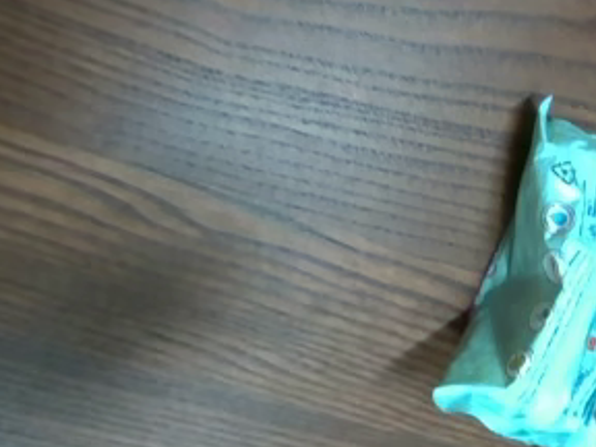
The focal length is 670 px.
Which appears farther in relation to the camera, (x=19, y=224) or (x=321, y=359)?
(x=321, y=359)

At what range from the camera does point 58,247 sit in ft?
0.763

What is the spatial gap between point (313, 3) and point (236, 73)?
37 mm

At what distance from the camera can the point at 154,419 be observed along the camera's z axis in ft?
0.817

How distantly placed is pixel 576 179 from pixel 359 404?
0.120 metres

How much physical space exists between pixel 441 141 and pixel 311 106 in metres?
0.053

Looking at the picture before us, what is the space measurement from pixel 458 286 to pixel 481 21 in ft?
0.333

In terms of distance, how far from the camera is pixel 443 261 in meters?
0.268

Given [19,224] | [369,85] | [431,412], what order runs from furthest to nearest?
1. [431,412]
2. [369,85]
3. [19,224]

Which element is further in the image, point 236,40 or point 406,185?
point 406,185

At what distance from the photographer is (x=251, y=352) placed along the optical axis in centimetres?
25.4

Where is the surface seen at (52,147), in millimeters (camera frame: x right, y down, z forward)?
(-83, -25, 228)

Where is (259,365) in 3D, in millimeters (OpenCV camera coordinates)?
(-15, 55, 256)

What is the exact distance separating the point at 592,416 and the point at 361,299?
104mm

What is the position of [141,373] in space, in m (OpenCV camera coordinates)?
(-0.058, 0.056, 0.246)

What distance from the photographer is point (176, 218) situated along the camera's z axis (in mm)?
241

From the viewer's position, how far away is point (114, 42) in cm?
22.8

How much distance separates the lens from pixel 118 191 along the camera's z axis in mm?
235

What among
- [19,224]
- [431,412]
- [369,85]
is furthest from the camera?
[431,412]

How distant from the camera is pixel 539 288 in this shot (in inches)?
9.69

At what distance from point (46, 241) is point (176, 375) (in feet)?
0.223

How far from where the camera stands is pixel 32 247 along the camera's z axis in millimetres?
230

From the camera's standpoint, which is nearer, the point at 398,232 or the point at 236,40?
the point at 236,40
